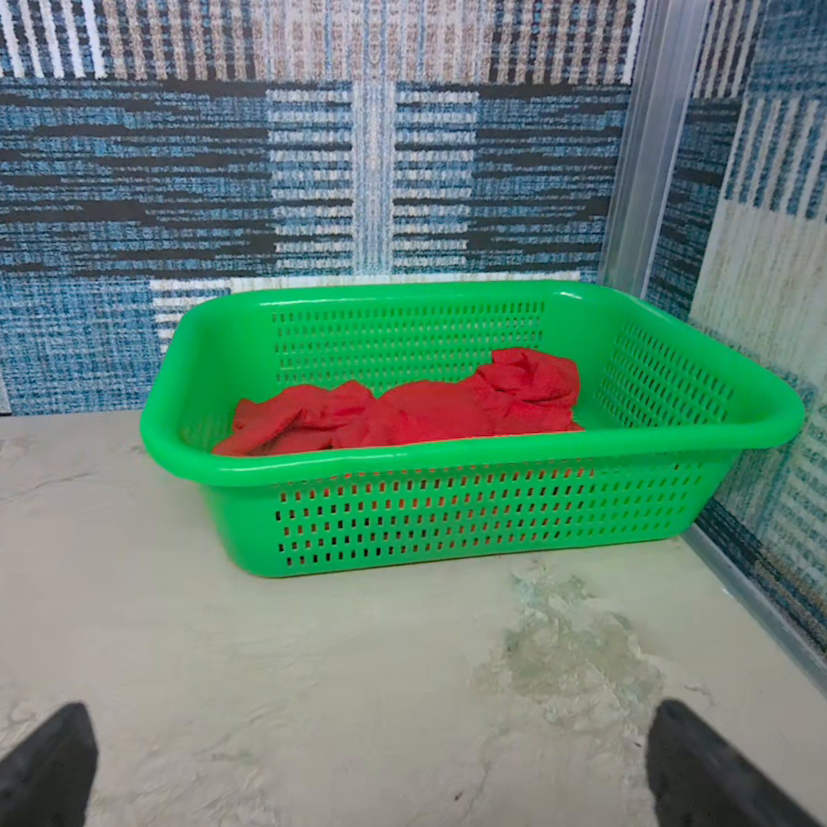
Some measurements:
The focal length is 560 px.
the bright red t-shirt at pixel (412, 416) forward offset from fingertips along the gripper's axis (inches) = 12.0
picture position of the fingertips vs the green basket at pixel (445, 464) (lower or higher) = lower
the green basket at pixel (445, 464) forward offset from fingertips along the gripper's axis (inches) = 6.9
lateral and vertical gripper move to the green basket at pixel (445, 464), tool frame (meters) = right 0.039, down 0.051
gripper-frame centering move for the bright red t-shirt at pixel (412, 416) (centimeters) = right 3.3, down 9.0
